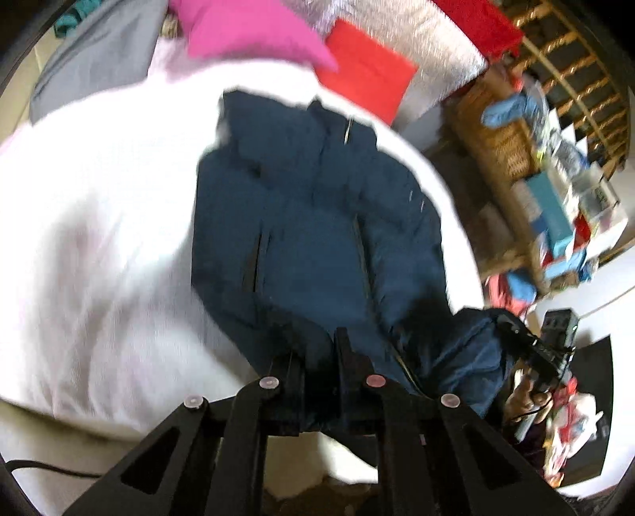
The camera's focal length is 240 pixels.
Operator: If I'm looking through this camera, how far away is the spot at (x=414, y=106)?
Robot: About 912 mm from the camera.
Operator: I need to know: is the spot at (x=427, y=423) nearer the camera than the spot at (x=298, y=279) is? Yes or no?
Robot: Yes
Operator: How far does the camera sit from the spot at (x=351, y=273)?
Robot: Approximately 329 mm.
Operator: What distance separates the spot at (x=206, y=98) from the camera?
Robot: Approximately 340 mm.
Operator: How far is the spot at (x=186, y=353) from me, looking through this camera?
Robot: Approximately 199 mm.
